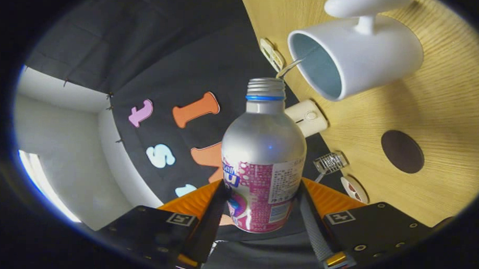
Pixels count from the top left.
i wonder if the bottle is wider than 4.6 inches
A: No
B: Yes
A
